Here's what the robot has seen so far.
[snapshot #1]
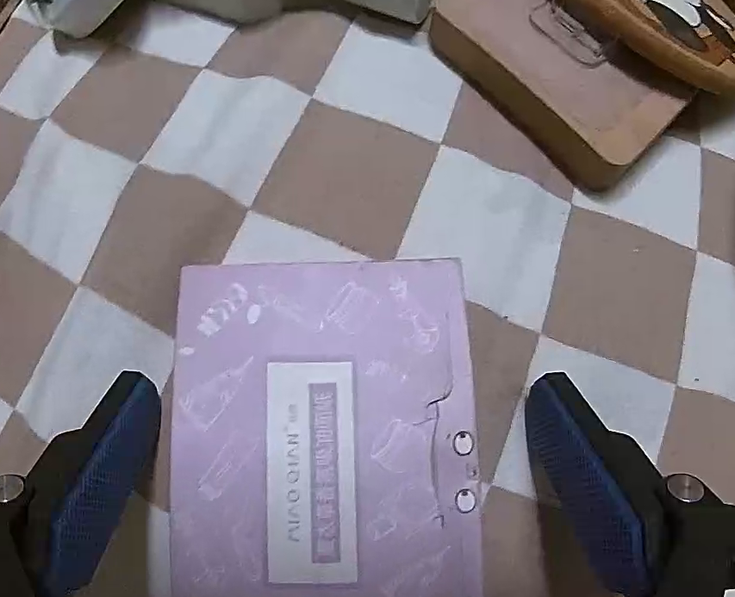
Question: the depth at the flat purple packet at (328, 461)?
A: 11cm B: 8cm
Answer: A

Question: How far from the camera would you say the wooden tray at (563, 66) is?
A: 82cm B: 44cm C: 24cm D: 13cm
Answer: D

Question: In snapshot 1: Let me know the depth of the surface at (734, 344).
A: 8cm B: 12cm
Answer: B

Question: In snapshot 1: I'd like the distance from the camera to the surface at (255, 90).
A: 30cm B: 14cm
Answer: B

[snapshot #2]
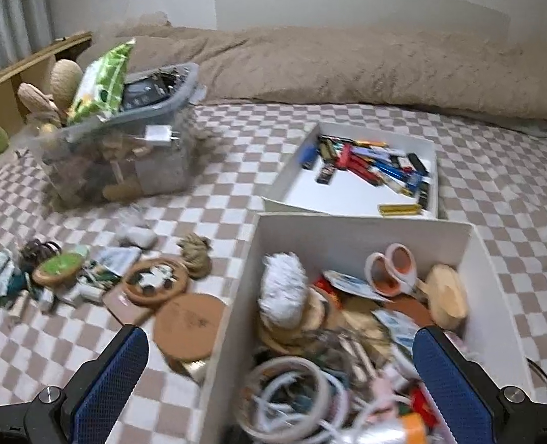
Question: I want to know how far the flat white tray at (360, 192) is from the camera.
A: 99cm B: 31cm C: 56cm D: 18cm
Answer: C

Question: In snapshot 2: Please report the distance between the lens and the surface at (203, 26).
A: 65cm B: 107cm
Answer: B

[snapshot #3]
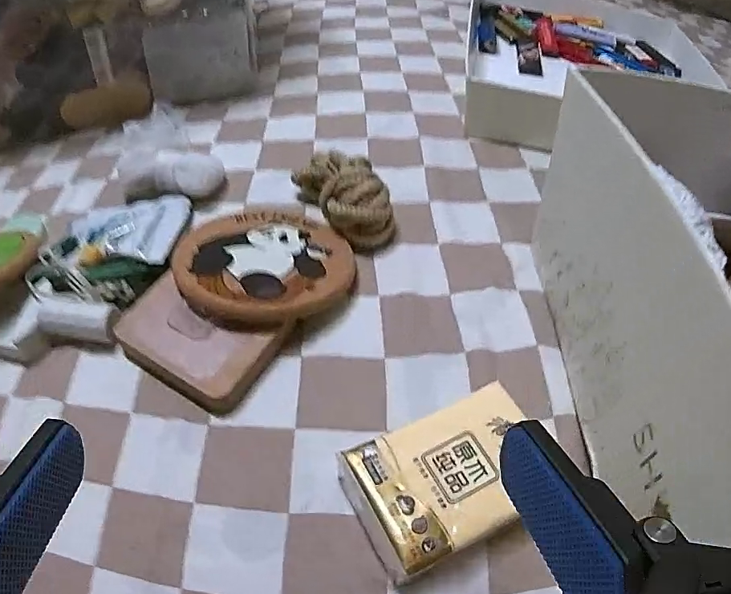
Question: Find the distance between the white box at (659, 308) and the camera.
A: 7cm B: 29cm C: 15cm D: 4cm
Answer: C

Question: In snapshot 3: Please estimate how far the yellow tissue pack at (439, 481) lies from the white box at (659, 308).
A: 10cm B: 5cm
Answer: A

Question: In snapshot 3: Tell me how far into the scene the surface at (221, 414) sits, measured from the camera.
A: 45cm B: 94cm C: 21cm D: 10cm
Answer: C

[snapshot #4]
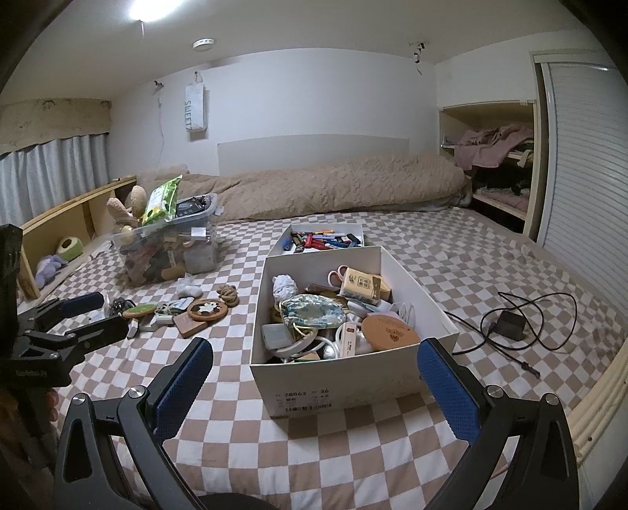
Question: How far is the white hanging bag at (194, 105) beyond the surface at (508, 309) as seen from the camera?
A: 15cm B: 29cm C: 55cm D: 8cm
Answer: C

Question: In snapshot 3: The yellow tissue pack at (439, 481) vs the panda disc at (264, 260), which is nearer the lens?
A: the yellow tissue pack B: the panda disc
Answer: A

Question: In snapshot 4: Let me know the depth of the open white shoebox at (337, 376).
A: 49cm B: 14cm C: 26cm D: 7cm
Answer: C

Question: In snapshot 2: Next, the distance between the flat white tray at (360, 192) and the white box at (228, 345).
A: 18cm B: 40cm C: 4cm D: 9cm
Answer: B

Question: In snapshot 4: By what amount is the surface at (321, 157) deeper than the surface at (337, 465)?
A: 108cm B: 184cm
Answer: A

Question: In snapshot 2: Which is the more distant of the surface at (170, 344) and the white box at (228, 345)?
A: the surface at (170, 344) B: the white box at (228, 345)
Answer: A

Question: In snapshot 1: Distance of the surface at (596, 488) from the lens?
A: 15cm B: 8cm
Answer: B

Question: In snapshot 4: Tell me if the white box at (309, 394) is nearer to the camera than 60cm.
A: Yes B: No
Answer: A

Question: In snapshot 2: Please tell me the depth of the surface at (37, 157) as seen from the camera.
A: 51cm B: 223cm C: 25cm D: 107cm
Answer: A

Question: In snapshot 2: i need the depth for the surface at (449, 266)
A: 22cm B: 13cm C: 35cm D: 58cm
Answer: C

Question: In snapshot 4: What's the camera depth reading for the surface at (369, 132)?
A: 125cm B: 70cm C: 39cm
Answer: A

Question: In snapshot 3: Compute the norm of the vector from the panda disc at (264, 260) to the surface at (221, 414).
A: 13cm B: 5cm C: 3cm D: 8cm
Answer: D

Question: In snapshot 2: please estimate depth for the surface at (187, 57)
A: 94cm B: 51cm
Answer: A

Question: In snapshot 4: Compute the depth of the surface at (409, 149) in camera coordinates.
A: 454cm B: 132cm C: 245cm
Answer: B

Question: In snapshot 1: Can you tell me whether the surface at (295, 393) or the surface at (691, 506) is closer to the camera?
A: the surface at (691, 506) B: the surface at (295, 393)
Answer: A

